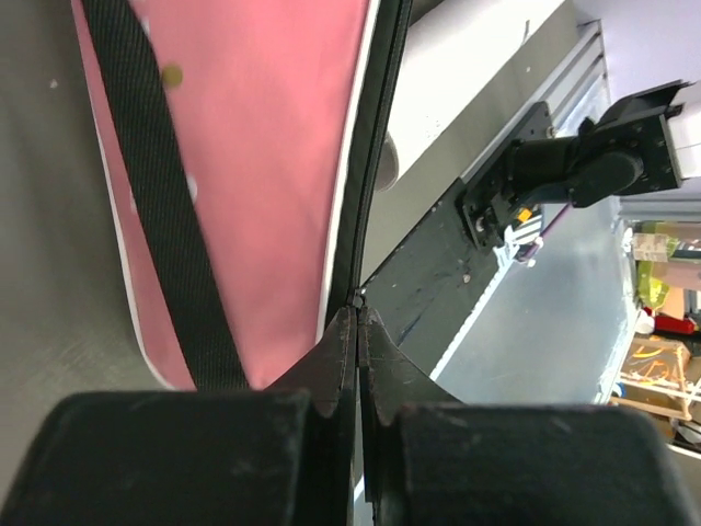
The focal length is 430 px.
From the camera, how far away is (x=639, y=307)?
867 mm

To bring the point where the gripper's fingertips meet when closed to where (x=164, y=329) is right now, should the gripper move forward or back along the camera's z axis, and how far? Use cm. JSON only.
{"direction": "forward", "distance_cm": 5.0}

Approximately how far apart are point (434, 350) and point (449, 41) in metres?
0.243

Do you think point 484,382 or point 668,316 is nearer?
point 484,382

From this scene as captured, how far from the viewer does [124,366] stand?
20.6 centimetres

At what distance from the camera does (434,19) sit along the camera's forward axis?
278 millimetres

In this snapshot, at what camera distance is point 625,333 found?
2.661ft

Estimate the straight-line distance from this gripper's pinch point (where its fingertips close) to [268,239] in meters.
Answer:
0.047

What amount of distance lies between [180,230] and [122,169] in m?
0.036

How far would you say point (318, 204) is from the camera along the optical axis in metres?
0.153

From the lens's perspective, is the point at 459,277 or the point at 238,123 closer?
the point at 238,123

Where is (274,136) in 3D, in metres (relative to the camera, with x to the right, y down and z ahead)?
(-0.029, -0.045, 0.152)

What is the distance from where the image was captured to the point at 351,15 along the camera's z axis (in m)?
0.134

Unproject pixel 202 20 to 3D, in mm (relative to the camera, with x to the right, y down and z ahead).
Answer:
(-56, -88, 153)

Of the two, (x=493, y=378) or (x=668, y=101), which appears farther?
(x=493, y=378)

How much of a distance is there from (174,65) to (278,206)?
0.217 ft

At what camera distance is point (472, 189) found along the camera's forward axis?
389mm

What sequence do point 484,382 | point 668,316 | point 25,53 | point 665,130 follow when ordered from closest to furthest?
point 25,53 < point 665,130 < point 484,382 < point 668,316

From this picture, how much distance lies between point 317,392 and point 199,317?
0.124m

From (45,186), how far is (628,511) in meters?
0.216

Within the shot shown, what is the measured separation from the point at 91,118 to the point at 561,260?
0.547 metres

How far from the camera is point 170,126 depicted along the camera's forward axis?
0.544 ft

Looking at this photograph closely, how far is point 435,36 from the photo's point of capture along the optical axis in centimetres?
26.5

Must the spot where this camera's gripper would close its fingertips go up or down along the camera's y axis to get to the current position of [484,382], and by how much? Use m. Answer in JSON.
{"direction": "down", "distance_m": 0.107}

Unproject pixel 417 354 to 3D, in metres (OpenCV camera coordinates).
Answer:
(0.052, 0.077, 0.362)

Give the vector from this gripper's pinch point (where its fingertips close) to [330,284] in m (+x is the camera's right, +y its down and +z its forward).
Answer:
(-0.010, -0.012, 0.004)

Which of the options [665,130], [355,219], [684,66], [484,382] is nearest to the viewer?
[355,219]
